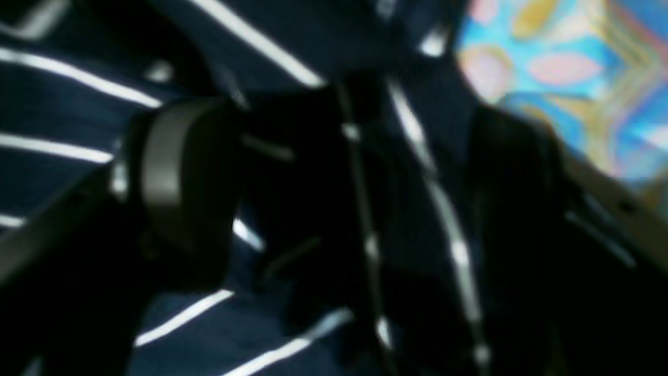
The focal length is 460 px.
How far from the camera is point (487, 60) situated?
12.3 centimetres

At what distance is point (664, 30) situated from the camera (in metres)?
0.109

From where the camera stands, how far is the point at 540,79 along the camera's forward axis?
12.1 centimetres

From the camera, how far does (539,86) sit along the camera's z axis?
12.1 cm

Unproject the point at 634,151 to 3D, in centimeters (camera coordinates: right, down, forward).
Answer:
(7.7, -0.9, 11.5)

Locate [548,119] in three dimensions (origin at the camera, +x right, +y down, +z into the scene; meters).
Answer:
(0.058, -0.018, 0.121)

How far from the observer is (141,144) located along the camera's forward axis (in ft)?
0.270

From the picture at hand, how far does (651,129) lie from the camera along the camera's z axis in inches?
4.44

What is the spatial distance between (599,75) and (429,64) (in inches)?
1.76

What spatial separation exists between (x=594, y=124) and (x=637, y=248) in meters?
0.064

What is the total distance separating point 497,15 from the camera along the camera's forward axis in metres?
0.123

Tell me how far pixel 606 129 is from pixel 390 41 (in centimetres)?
6.1

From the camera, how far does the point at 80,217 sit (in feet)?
0.238

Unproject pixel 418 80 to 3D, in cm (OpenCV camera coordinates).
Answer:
(2.2, -2.7, 11.4)

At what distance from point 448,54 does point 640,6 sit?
5.0 centimetres

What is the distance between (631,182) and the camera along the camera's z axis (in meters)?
0.116
